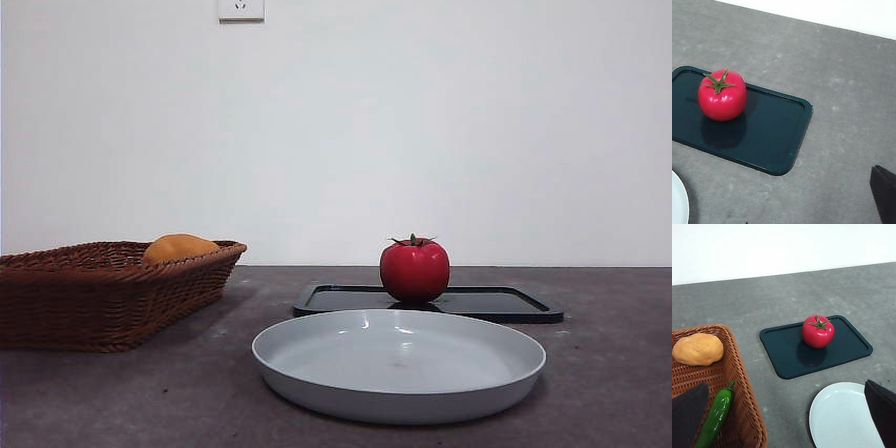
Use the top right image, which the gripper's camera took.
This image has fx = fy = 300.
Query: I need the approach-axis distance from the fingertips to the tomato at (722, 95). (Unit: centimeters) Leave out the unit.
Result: 32.5
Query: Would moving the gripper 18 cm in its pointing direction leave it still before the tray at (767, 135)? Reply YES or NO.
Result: YES.
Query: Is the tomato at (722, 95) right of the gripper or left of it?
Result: left
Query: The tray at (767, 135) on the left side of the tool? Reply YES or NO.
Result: NO.
